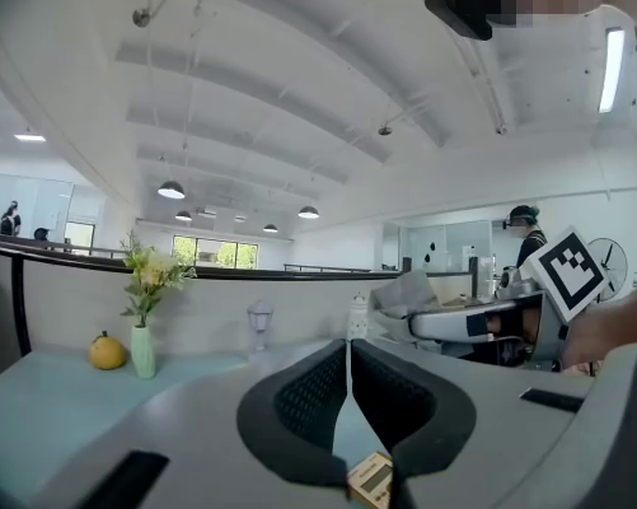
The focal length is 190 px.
> Has the small goblet at pixel column 260, row 327 got more than 0.29 m of space between it and the camera?
(A) No
(B) Yes
B
> How much distance separates the camera from the spot at column 230, row 166?
(A) 2.190 m
(B) 4.428 m
(C) 8.955 m
B
> Camera distance of the spot at column 237, row 386?
(A) 0.401 m
(B) 0.827 m
A
